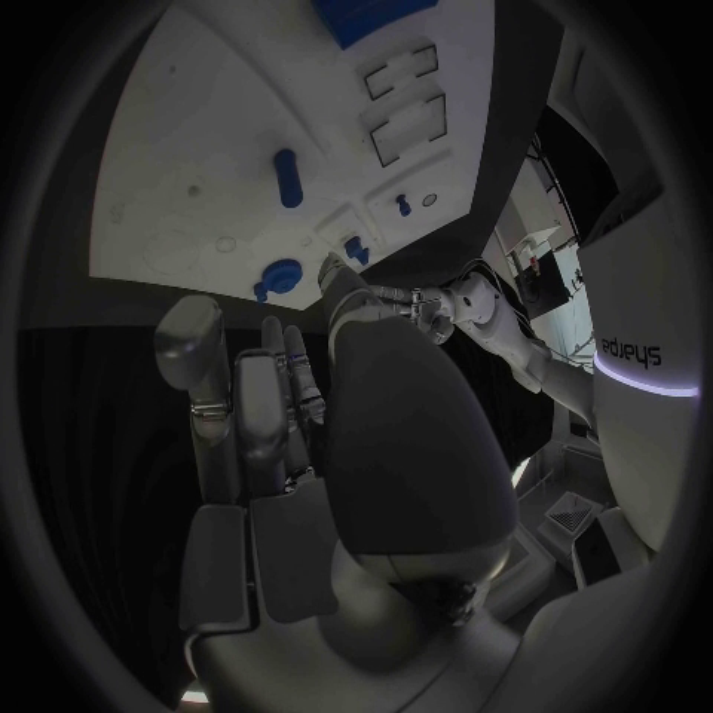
### In this picture, how far from the camera is the blue peg located at (288, 177)?
Options: 7.1 centimetres | 11.4 centimetres | 4.5 centimetres | 2.8 centimetres
11.4 centimetres

### In this picture, how far from the camera is the spot at (520, 259)?
Options: 125.0 centimetres | 56.5 centimetres | 38.0 centimetres | 84.0 centimetres
125.0 centimetres

### In this picture, how far from the camera is the spot at (477, 308)?
Options: 34.3 centimetres | 140.6 centimetres | 54.9 centimetres | 87.9 centimetres
34.3 centimetres

